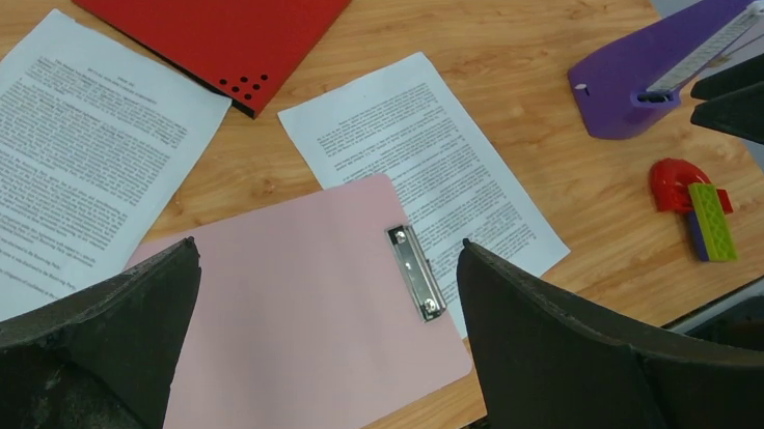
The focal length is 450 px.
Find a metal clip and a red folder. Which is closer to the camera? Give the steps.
Metal clip: pixel (419, 279), depth ≈ 44.8 cm
Red folder: pixel (230, 7), depth ≈ 49.8 cm
Depths: 44.8 < 49.8
Closer to the camera: metal clip
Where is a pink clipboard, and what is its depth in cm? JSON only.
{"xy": [312, 353], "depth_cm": 40.3}
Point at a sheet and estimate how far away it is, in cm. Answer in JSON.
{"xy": [28, 191], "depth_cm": 39.4}
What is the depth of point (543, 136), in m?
0.560
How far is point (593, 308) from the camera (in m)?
0.093
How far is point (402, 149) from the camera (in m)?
0.503
